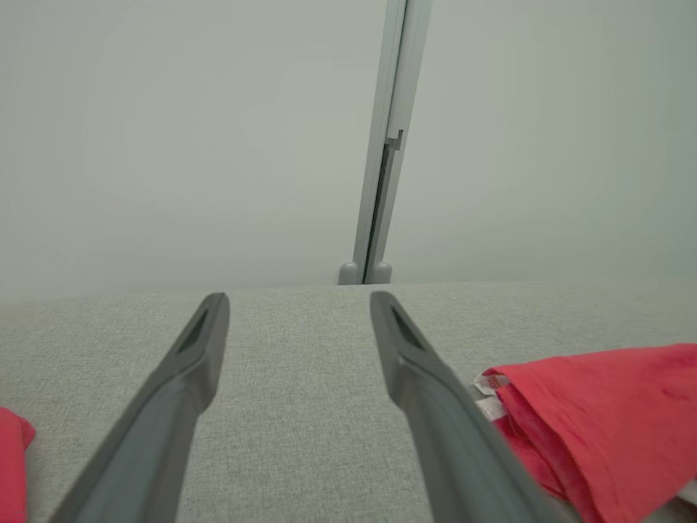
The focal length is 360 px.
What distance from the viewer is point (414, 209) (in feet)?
2.43

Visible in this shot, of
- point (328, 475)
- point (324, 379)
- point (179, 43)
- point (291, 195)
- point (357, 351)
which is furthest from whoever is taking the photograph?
point (291, 195)

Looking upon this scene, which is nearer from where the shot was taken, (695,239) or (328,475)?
(328,475)

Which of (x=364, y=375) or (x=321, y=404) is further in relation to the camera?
(x=364, y=375)

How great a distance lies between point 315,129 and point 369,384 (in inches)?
19.17

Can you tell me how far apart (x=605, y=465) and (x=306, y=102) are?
0.59 m

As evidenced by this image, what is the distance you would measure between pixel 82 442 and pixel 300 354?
0.16 meters

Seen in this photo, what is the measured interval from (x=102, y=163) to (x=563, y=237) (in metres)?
0.95

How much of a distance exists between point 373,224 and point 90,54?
55.9 centimetres

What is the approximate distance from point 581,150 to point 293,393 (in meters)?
0.79

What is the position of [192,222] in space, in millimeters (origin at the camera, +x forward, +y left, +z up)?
(638, 289, 73)

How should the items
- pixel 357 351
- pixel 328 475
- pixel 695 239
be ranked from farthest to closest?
pixel 695 239, pixel 357 351, pixel 328 475

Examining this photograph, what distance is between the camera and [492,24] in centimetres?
62.0

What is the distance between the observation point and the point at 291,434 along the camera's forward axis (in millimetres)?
217

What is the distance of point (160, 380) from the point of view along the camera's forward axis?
70 millimetres

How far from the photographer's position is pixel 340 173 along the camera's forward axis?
670 mm

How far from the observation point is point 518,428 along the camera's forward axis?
0.727 ft

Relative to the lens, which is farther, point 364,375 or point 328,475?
point 364,375

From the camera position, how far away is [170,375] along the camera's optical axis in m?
0.07

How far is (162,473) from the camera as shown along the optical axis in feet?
0.18

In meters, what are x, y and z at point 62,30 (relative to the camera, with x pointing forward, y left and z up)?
(0.469, 0.412, 0.337)

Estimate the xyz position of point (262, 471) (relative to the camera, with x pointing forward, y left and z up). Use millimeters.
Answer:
(193, 49, -120)

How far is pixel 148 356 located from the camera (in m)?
0.27
